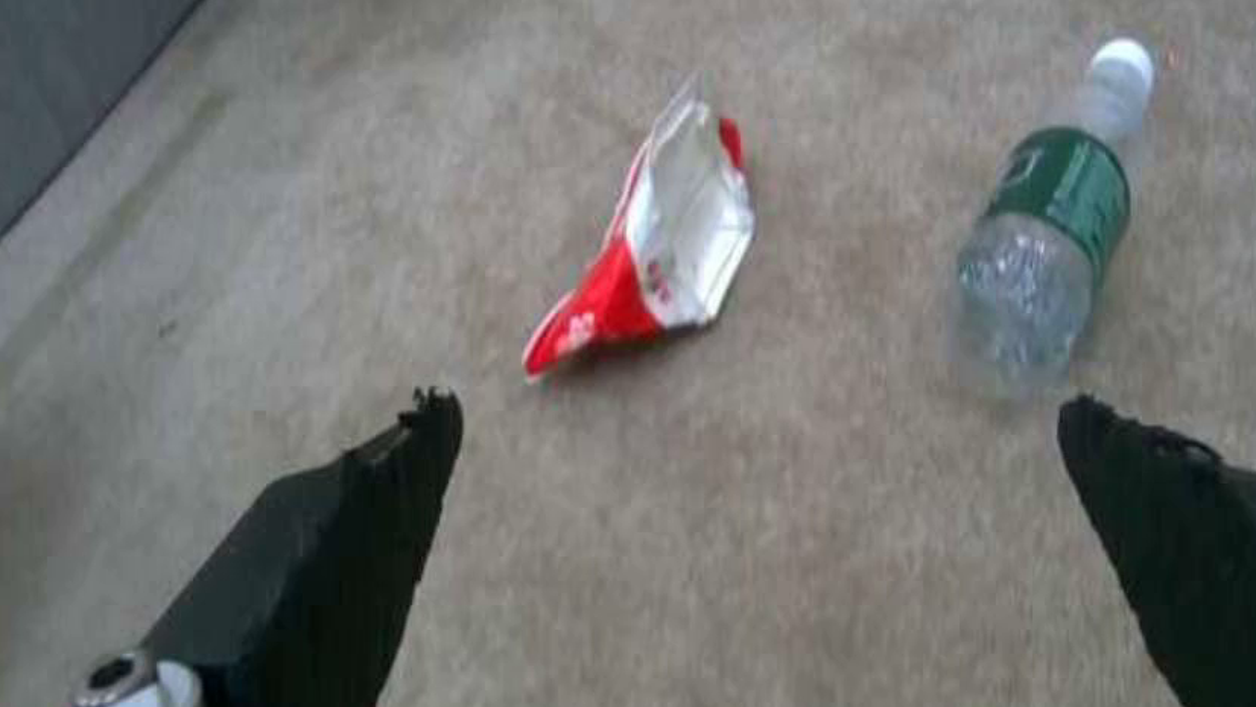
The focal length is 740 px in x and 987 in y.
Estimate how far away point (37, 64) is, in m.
0.699
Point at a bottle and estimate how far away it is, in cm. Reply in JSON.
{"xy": [1036, 253], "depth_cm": 29.7}
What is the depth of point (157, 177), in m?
0.666
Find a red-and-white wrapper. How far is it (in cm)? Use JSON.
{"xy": [681, 230], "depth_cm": 38.9}
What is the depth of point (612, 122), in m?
0.535
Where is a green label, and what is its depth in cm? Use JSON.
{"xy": [1066, 181], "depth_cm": 31.0}
